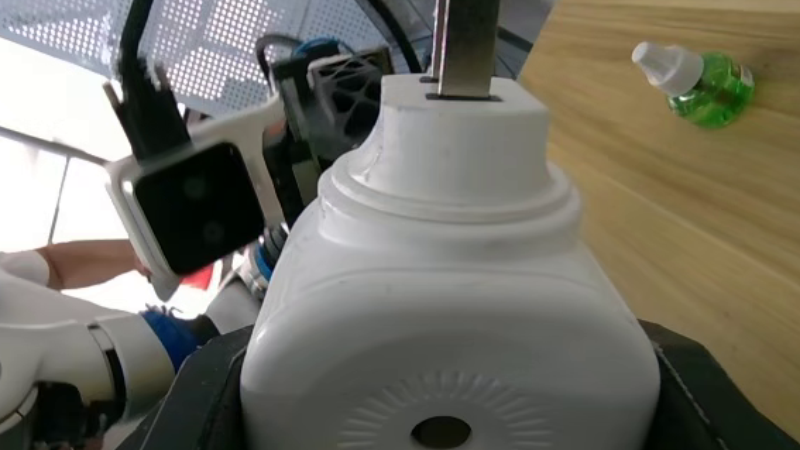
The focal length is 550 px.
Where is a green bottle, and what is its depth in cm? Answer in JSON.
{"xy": [707, 86], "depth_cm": 34.9}
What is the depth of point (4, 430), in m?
0.259
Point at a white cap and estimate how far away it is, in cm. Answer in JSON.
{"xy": [672, 69], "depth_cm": 34.6}
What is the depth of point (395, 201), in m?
0.070
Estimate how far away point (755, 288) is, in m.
0.310
